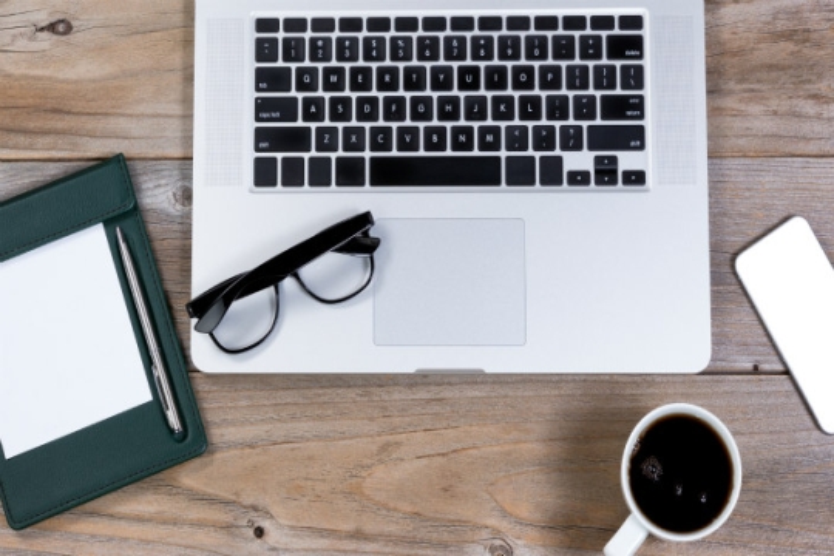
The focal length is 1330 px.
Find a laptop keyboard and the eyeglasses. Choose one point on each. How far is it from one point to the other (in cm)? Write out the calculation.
Laptop keyboard: pixel (450, 102), depth: about 91.8 cm
Eyeglasses: pixel (260, 284), depth: about 90.1 cm
Offset across the image: about 18.0 cm
Depth offset = 91.8 - 90.1 = 1.7 cm
Distance = sqrt(offset across the image^2 + depth offset^2) = sqrt(18.0^2 + 1.7^2) = 18.1 cm
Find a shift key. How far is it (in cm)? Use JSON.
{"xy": [283, 139], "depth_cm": 91.7}
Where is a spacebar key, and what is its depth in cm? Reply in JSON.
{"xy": [434, 170], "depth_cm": 91.6}
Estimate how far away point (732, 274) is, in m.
0.945
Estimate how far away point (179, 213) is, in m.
0.958
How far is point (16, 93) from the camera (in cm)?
96.7
